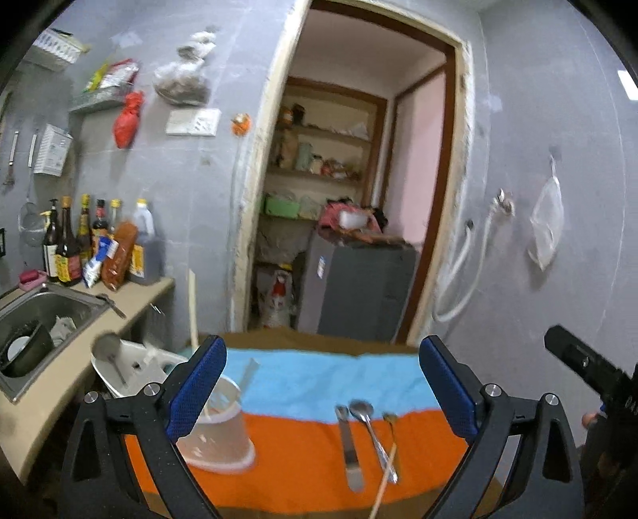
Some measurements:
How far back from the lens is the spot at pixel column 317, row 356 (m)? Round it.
approximately 0.44 m
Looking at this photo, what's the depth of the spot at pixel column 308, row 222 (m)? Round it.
approximately 2.00 m
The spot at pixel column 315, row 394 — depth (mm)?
approximately 364 mm
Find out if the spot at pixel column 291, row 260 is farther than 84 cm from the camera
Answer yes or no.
yes
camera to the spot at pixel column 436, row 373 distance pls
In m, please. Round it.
approximately 0.09 m
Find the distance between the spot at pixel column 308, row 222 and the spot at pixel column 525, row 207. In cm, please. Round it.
approximately 163 cm
